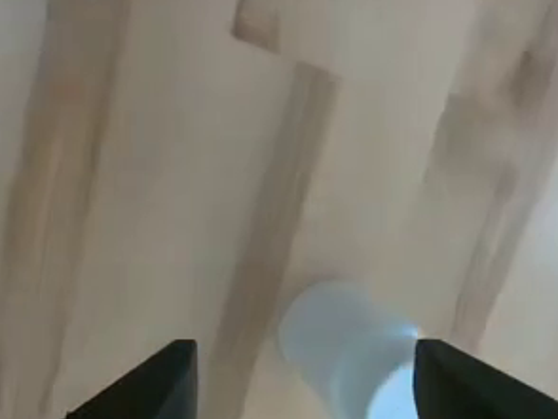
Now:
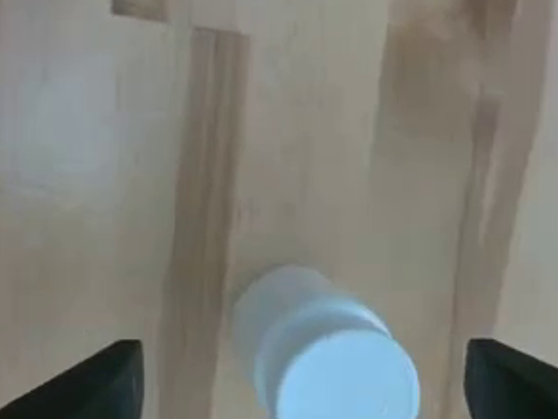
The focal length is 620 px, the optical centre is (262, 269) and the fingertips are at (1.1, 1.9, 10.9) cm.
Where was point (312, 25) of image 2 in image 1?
[392, 78]
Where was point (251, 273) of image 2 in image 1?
[303, 280]
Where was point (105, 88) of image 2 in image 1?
[211, 102]
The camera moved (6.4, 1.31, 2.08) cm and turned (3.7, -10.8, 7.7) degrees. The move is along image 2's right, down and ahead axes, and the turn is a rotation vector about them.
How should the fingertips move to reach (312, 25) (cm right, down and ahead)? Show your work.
In image 1: (392, 78)
Lens distortion: small
Corrected for the turn = (392, 78) rotated by (-3.7, 10.8, -7.7) degrees = (491, 88)
Parallax in x = 491 − 312 = 179 px
Pixels from centre = 491 − 262 = 229 px
Depth = (focal length × move right − pixels from centre × move ahead) / parallax = (620 × 6.4 − 229 × 2.08) / 179 = (3968 − 476.32) / 179 = 3491.68 / 179 = 19.5 cm
Right of the camera = (x − centre x) × depth / focal length = (312 − 262) × 19.5 / 620 = 1.6 cm
Down from the camera = (y − centre y) × depth / focal length = (25 − 269) × 19.5 / 620 = -7.7 cm
Offset = (right, down, depth) − fingertips = (1.6, -7.7, 19.5) − (1.1, 1.9, 10.9) = (0.5, -9.6, 8.6) cm
Between the fingers? no
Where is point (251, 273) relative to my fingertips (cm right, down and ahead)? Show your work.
In image 1: (303, 280)
Lens distortion: small
Corrected for the turn = (303, 280) rotated by (-3.7, 10.8, -7.7) degrees = (427, 307)
Parallax in x = 427 − 251 = 176 px
Pixels from centre = 427 − 262 = 165 px
Depth = (focal length × move right − pixels from centre × move ahead) / parallax = (620 × 6.4 − 165 × 2.08) / 176 = (3968 − 343.2) / 176 = 3624.8 / 176 = 20.6 cm
Right of the camera = (x − centre x) × depth / focal length = (251 − 262) × 20.6 / 620 = -0.4 cm
Down from the camera = (y − centre y) × depth / focal length = (273 − 269) × 20.6 / 620 = 0.1 cm
Offset = (right, down, depth) − fingertips = (-0.4, 0.1, 20.6) − (1.1, 1.9, 10.9) = (-1.5, -1.8, 9.7) cm
Between the fingers? no
